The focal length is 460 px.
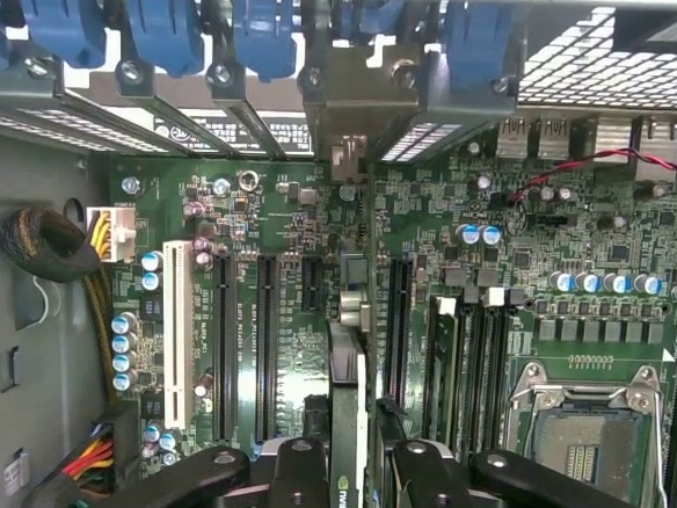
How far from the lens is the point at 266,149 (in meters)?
0.18

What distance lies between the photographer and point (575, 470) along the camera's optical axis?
0.734 feet

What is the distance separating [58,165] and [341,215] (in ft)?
0.39

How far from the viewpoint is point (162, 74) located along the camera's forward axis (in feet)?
0.33

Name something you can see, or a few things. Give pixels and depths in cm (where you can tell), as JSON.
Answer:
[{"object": "gpu", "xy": [349, 378]}, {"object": "empty CPU socket", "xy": [591, 432], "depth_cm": 22.2}]

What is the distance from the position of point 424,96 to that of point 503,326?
0.472ft

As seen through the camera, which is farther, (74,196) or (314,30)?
(74,196)

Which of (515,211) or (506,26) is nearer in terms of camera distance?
(506,26)

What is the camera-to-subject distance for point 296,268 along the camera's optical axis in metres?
0.21

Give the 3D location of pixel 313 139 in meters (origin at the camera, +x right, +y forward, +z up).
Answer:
(-0.009, 0.161, 0.040)

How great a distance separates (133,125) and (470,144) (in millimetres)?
134

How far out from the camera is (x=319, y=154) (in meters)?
0.20

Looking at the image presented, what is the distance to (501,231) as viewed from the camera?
215 millimetres

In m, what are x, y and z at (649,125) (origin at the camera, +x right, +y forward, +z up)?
(0.123, 0.182, 0.050)

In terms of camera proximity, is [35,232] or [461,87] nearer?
[461,87]

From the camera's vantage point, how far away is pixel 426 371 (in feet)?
0.72

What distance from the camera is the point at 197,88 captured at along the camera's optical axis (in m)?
0.11

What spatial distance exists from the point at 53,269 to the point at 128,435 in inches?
3.64
